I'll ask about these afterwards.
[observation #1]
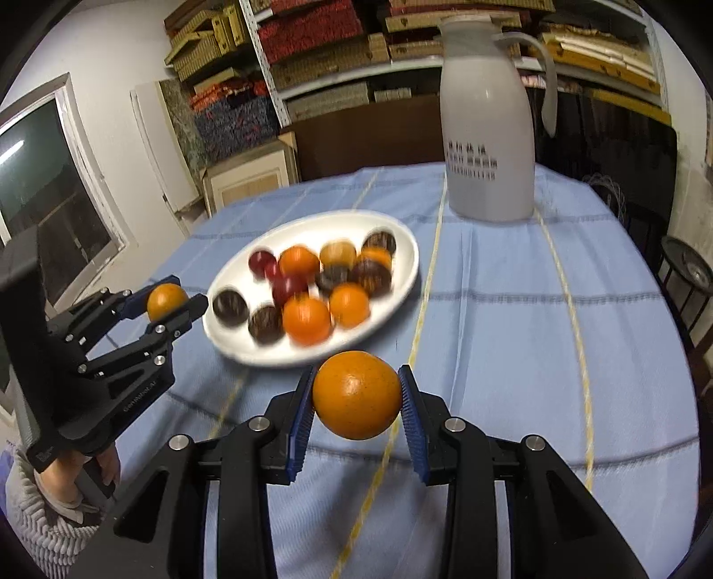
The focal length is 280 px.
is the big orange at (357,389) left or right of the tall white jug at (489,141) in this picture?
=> left
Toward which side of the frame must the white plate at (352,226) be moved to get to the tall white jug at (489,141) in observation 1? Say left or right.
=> right
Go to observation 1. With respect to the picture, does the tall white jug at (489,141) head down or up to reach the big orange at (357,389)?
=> down
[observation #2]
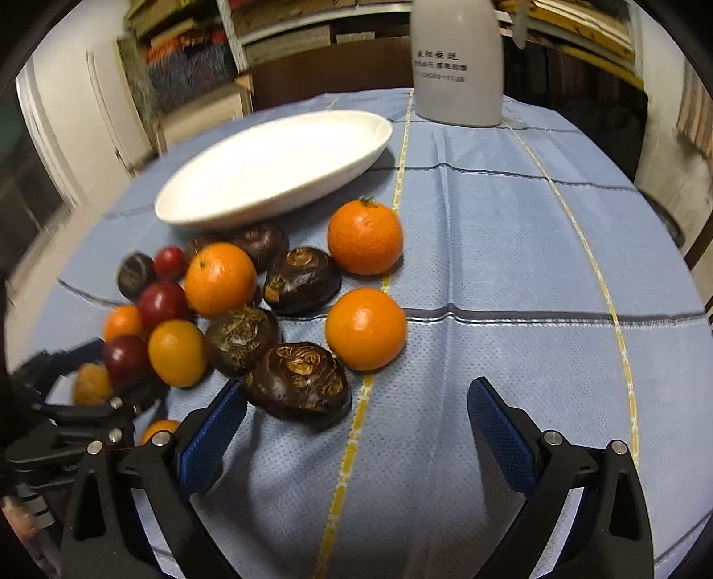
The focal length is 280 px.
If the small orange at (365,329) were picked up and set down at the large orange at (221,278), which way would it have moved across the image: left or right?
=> left
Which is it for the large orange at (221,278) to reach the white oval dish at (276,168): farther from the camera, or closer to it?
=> farther
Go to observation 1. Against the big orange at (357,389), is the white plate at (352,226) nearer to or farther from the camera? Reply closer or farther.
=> farther
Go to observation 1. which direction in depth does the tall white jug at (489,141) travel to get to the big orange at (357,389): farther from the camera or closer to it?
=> closer
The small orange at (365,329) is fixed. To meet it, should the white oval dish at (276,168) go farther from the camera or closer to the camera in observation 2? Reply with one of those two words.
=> closer
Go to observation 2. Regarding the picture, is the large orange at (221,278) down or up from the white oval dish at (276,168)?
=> down
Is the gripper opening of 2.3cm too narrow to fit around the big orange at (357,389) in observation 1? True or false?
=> true
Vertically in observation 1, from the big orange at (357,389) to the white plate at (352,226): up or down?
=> up
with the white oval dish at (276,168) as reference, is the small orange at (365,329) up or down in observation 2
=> down
